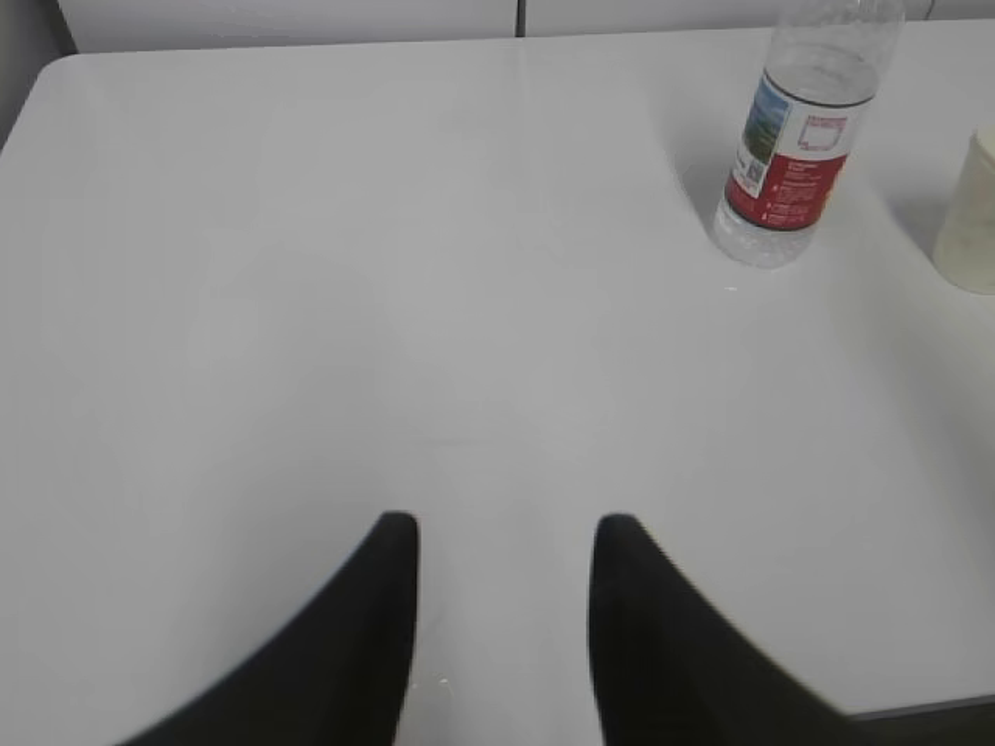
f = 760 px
In which lateral direction, left or right, does the bottle at (796, 148) sit relative to the gripper? -> right
Determine the axial distance between the fingertips and the bottle at (796, 148). Roughly is fine. -> roughly 33 cm
